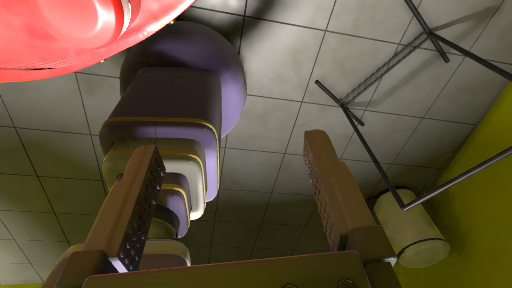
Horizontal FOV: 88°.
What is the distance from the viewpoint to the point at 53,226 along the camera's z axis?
157.5 cm

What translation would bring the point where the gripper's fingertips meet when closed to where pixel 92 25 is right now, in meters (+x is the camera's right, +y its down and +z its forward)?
(-0.103, -0.086, 0.057)

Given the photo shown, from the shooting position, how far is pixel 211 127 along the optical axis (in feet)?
1.98

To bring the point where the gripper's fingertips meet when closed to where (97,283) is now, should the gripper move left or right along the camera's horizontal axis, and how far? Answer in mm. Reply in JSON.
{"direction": "left", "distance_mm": 27}

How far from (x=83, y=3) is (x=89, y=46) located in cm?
3.1

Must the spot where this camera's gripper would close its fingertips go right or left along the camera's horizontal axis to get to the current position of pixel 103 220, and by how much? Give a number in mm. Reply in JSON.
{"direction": "left", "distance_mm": 41}

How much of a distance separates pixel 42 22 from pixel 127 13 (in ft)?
0.18

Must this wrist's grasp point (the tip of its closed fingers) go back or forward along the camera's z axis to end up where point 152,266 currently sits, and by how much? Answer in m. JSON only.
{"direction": "forward", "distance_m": 0.255}

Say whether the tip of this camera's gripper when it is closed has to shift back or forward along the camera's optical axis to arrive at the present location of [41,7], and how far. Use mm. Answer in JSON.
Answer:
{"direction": "forward", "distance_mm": 48}

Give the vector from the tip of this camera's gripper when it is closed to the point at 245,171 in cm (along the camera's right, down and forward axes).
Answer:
(-4.3, 14.1, 126.2)

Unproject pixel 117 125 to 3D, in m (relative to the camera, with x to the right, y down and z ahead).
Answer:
(-0.294, -0.039, 0.565)

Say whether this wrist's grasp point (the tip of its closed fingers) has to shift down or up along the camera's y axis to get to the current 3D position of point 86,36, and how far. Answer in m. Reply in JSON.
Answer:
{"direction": "up", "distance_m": 0.080}

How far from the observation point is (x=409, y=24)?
3.186 feet

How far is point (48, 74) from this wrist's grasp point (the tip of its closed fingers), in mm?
253

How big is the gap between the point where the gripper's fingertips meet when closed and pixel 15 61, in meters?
0.27

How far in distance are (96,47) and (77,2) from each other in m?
0.03

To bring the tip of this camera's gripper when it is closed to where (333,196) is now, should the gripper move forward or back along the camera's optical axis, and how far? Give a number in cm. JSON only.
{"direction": "back", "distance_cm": 3.6}

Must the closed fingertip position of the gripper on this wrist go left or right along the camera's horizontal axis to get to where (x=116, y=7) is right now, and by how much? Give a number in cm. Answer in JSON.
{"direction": "left", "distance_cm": 8.6}

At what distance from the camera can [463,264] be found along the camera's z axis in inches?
53.89

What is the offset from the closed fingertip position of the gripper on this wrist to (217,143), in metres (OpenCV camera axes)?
(-0.080, -0.004, 0.504)
